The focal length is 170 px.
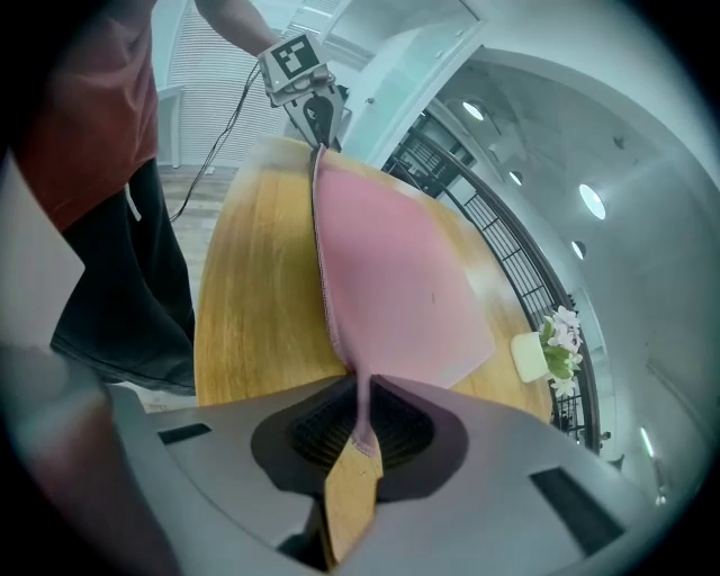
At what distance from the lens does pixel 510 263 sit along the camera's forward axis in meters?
4.232

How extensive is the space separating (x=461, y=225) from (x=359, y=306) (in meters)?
0.667

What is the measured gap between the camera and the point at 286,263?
15.6 centimetres

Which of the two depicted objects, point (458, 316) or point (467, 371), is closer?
point (467, 371)

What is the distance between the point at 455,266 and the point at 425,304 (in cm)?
19.6

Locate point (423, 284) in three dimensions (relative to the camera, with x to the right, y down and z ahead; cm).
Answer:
(8.7, -1.0, 24.5)

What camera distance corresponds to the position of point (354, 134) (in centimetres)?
189.5

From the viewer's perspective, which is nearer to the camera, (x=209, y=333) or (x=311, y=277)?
(x=209, y=333)

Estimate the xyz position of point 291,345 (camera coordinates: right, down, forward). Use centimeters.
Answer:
(-5.7, 4.3, 12.4)

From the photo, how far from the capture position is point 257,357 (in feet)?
0.352

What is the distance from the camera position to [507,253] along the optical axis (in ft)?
14.442

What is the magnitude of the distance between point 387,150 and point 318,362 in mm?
2083

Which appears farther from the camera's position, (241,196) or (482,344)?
(482,344)

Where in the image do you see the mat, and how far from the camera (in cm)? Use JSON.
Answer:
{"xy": [394, 282], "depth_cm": 21.0}

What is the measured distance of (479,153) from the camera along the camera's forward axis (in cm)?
345.9

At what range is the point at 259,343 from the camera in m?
0.113

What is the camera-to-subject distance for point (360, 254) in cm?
20.4
